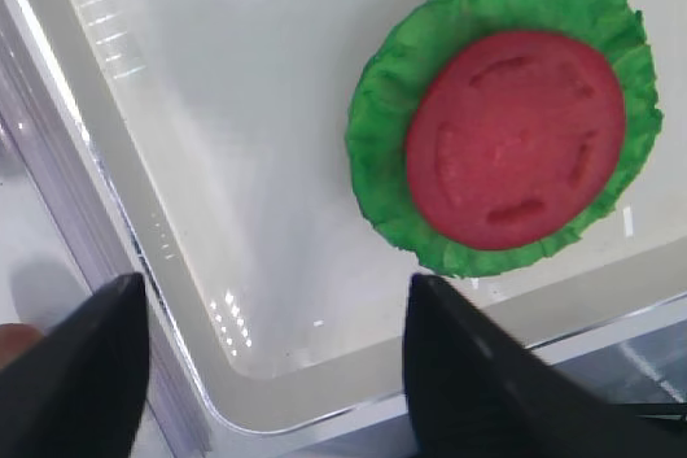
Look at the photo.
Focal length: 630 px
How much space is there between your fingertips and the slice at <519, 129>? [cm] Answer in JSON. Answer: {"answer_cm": 14.6}
